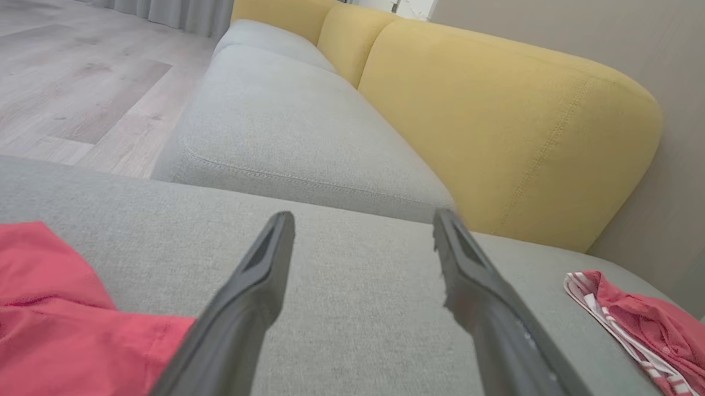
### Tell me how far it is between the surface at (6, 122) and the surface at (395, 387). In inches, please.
Somewhere around 52.7 inches.

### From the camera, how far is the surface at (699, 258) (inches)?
It's roughly 24.3 inches from the lens.

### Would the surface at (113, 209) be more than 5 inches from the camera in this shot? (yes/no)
Yes

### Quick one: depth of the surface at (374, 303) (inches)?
Looks like 11.8 inches.

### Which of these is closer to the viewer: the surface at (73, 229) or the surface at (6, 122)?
I'd say the surface at (73, 229).

